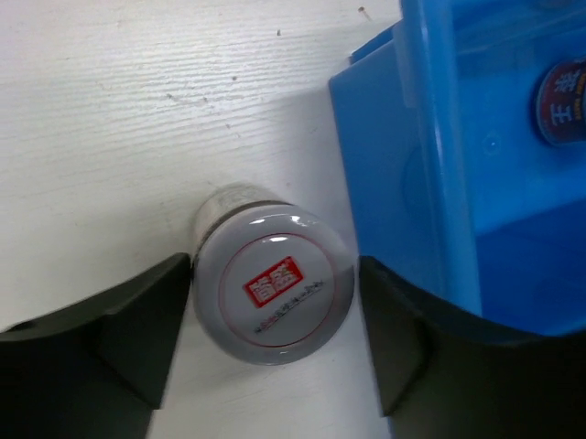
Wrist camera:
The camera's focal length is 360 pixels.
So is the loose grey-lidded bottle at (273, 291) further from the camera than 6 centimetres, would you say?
Yes.

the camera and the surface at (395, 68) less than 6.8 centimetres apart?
No.

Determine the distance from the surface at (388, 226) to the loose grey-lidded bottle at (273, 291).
8.0 centimetres.

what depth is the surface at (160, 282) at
11.6 centimetres.

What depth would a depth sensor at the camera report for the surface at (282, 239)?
12.7 centimetres.

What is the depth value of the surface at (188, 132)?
20.2 centimetres.

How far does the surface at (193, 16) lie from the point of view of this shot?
19.2 centimetres.

